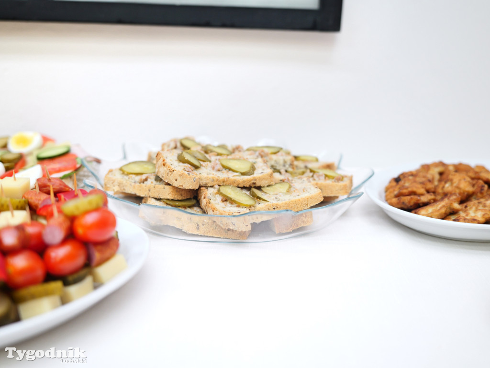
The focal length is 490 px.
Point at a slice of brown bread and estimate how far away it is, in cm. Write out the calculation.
Pixel: (274, 202)
Opposite edges: (200, 204), (323, 196)
Apparent span = sqrt((323 - 200)^2 + (204 - 196)^2) = 123 px
Real span ≈ 11.7 cm
Depth = focal length * real span / apparent span = 490 * 11.7 / 123 = 46.6 cm
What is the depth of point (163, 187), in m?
0.471
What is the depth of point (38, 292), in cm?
30.7
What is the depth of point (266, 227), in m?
0.448
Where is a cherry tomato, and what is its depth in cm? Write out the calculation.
Pixel: (65, 257)
Opposite edges: (46, 265), (86, 248)
Apparent span = sqrt((86 - 46)^2 + (265 - 248)^2) = 43 px
Real span ≈ 2.8 cm
Depth = focal length * real span / apparent span = 490 * 2.8 / 43 = 31.9 cm
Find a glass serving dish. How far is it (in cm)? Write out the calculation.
Pixel: (221, 223)
Opposite edges: (83, 182), (344, 211)
Apparent span = sqrt((344 - 83)^2 + (211 - 182)^2) = 263 px
Real span ≈ 24.4 cm
Depth = focal length * real span / apparent span = 490 * 24.4 / 263 = 45.5 cm
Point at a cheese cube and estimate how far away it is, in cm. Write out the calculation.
Pixel: (38, 306)
Opposite edges: (18, 312), (61, 299)
Apparent span = sqrt((61 - 18)^2 + (312 - 299)^2) = 45 px
Real span ≈ 2.8 cm
Depth = focal length * real span / apparent span = 490 * 2.8 / 45 = 30.5 cm
